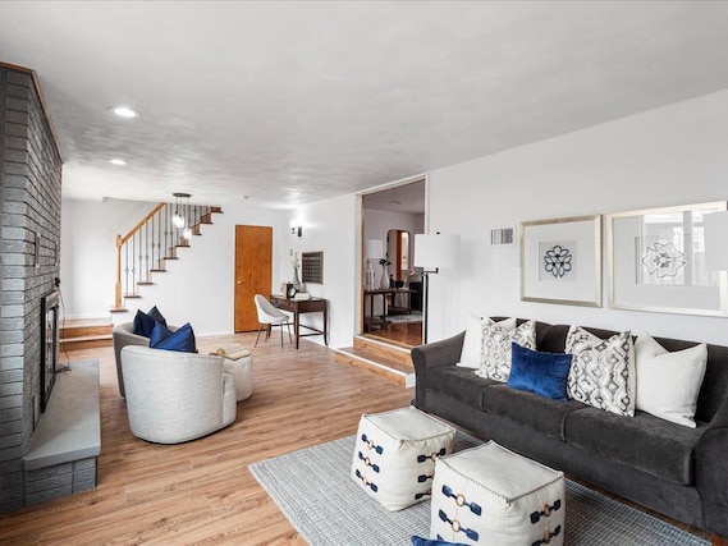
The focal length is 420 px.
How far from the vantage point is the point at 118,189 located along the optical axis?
634cm

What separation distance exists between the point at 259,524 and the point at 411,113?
2.77m

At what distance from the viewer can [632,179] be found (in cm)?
300

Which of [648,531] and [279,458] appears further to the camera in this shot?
[279,458]

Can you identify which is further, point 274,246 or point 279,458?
point 274,246

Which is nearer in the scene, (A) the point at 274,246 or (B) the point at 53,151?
(B) the point at 53,151

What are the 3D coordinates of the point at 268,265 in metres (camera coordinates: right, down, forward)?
(-1.97, -0.16, 8.68)

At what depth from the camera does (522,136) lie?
3.49 metres

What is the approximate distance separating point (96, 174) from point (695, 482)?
6375 mm

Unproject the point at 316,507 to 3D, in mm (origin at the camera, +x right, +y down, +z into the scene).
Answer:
(-268, 1336, 2386)

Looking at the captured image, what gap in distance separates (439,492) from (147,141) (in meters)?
3.68

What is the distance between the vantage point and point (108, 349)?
21.7ft

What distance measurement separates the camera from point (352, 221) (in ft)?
21.0

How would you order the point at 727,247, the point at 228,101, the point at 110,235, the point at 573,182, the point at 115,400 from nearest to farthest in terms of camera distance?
the point at 727,247
the point at 228,101
the point at 573,182
the point at 115,400
the point at 110,235

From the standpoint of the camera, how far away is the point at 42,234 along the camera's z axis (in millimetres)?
3142

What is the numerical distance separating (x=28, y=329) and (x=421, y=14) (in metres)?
2.79

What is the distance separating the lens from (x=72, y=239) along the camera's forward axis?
24.3 ft

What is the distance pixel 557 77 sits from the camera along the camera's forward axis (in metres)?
2.39

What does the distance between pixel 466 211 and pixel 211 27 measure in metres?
3.06

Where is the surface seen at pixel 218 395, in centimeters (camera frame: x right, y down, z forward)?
(-116, 98, 335)

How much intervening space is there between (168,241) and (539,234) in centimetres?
697

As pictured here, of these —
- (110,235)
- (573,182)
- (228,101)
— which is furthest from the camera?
(110,235)

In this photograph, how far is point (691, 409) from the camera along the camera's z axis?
231cm
